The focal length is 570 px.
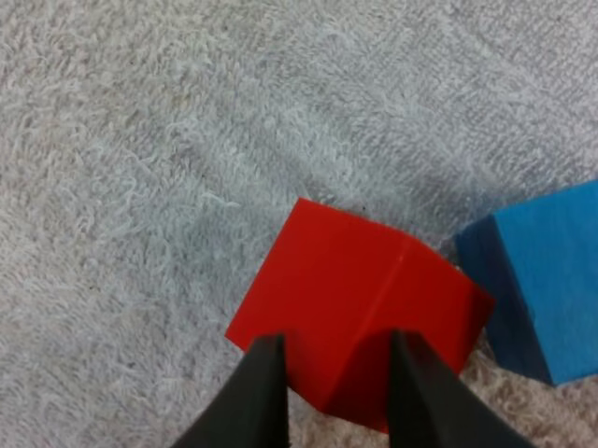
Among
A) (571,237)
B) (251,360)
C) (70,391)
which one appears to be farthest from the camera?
(70,391)

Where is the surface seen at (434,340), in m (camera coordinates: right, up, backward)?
(0.029, -0.024, -0.128)

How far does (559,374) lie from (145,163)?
126 mm

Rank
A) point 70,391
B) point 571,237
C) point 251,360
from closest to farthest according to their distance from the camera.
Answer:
point 251,360 < point 571,237 < point 70,391

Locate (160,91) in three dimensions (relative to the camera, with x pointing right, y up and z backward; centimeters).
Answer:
(-4.5, 4.3, -17.5)

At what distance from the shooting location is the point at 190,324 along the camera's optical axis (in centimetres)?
16.9

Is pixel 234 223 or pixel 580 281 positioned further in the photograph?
pixel 234 223

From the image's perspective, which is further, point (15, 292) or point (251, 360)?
point (15, 292)

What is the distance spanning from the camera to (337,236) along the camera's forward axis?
0.126 meters

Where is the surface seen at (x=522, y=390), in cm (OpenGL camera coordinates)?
(6.1, -4.4, -16.1)

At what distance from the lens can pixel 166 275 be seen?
0.170 m

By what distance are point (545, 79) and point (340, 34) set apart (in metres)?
0.063

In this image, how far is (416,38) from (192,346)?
115 millimetres

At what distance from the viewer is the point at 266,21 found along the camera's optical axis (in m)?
0.177

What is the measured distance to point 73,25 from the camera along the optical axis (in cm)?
17.8

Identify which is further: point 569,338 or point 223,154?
point 223,154

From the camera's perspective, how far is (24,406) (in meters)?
0.169

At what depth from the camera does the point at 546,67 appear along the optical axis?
174 mm

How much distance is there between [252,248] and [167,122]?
0.153ft

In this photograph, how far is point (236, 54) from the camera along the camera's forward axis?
17.6cm

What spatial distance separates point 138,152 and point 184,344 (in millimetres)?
60

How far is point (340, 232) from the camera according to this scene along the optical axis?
0.126 m

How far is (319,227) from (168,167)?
6.4 cm
